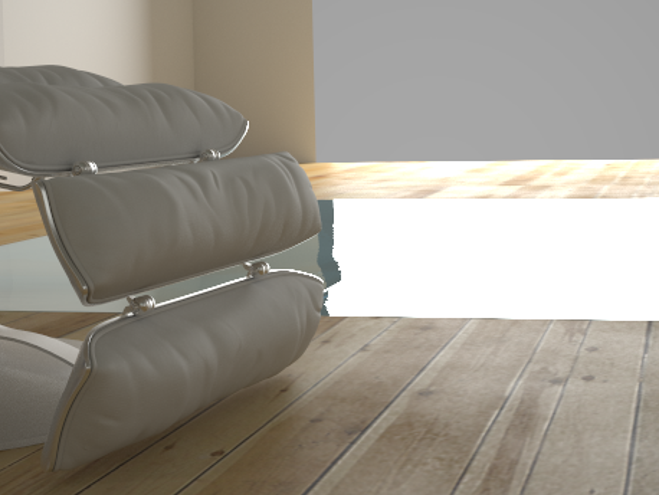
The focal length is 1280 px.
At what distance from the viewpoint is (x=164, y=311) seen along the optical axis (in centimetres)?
144

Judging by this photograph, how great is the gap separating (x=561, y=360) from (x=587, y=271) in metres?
0.90

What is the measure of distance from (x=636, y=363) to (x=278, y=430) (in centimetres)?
55

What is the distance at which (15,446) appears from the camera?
1439 millimetres

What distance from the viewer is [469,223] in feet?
12.1

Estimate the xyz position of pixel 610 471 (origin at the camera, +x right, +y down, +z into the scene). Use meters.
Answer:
(0.28, 0.22, 1.26)

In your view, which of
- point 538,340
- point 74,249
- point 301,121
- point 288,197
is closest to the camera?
point 74,249

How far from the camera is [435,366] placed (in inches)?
69.8

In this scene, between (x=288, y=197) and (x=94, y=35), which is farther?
(x=94, y=35)

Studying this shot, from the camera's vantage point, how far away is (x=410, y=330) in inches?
80.7

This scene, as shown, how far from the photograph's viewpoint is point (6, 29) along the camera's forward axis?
18.4 ft

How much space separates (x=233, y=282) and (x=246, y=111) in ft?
19.7

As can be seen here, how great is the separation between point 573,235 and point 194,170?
2.01m

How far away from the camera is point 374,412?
5.03ft

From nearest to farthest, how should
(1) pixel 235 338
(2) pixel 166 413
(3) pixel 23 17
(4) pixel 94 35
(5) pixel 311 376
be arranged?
1. (2) pixel 166 413
2. (1) pixel 235 338
3. (5) pixel 311 376
4. (3) pixel 23 17
5. (4) pixel 94 35

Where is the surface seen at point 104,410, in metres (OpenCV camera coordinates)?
(-0.22, 0.16, 1.28)

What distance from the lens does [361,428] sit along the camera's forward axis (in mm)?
1463

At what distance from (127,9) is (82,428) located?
5684mm

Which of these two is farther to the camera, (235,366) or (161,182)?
(235,366)

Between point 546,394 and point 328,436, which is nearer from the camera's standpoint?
point 328,436

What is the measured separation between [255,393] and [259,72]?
596 centimetres

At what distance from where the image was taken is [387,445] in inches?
54.6

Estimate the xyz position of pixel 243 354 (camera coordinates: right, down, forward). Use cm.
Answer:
(-10, 12, 152)
